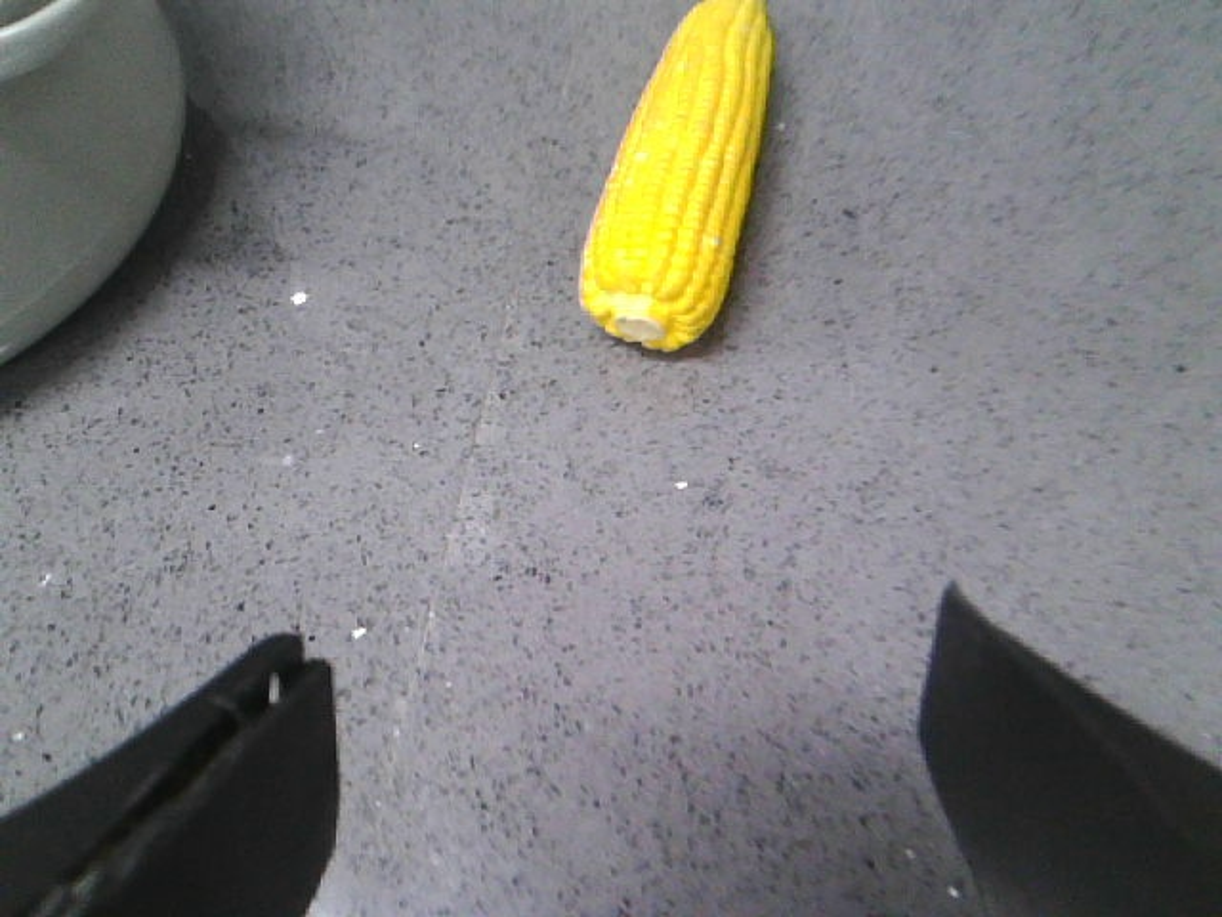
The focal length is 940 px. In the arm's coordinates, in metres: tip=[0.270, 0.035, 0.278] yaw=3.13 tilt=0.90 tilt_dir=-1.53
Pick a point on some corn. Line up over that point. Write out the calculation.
Corn: at (673, 205)
Going straight down, the gripper lands at: (667, 866)
Gap right in the image ≈ 0.012 m
Gap up in the image ≈ 0.193 m
Image right, in the arm's axes = (cos(yaw), sin(yaw)) = (cos(3.13), sin(3.13)) = (-1.000, 0.012)
Image up, in the arm's axes = (-sin(yaw), cos(yaw)) = (-0.012, -1.000)
Move = gap right · image right + gap up · image up = 0.012 · (-1.000, 0.012) + 0.193 · (-0.012, -1.000) = (-0.014, -0.193) m
Target = tip + move = (0.270, 0.035) + (-0.014, -0.193) = (0.256, -0.158) m
Distance to move = √((-0.014)² + (-0.193)²) = 0.194 m
Lined up already (within 0.02 m)? 0.194 ≥ 0.02, so no
